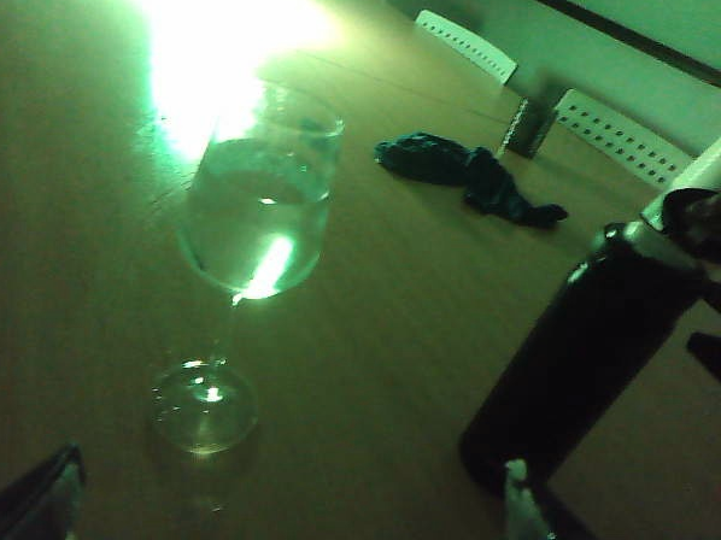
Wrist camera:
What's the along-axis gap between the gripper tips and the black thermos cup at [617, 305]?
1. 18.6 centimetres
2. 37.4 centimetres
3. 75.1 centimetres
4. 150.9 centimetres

1.

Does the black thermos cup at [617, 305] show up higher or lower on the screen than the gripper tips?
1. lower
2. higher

2.

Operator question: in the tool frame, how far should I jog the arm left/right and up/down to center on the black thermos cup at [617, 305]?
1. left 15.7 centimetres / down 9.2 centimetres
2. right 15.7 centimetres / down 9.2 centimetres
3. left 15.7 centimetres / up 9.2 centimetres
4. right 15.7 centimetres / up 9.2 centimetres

2.

